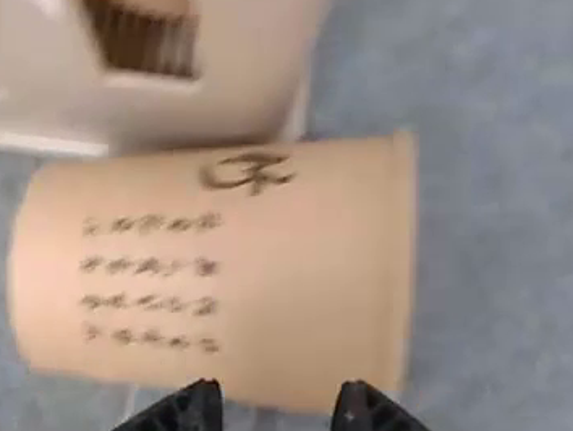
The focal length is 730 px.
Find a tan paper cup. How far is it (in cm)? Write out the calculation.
Location: (251, 269)
Edges: (10, 272), (413, 272)
Span in pixels = 413 - 10 = 403 px
Actual span ≈ 9.9 cm
Distance = focal length · actual span / span in pixels = 730 · 9.9 / 403 = 17.9 cm
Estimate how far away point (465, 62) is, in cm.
23.7
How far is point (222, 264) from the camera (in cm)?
16.6
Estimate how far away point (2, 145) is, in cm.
22.0
